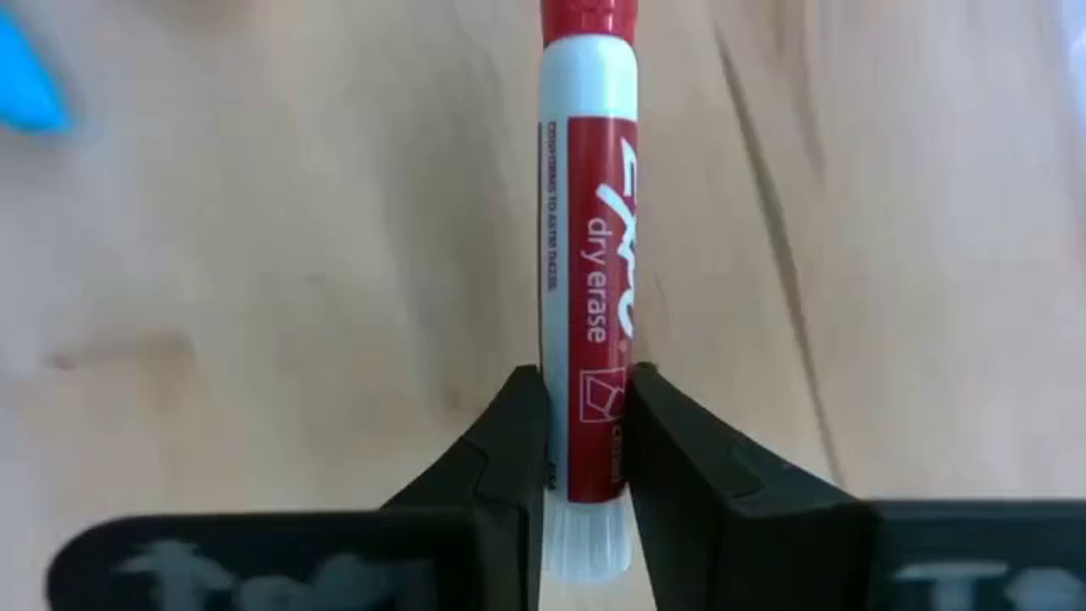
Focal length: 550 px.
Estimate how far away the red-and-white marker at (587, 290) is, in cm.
9.3
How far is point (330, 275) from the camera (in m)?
0.121
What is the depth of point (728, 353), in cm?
12.4
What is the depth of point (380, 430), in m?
0.125
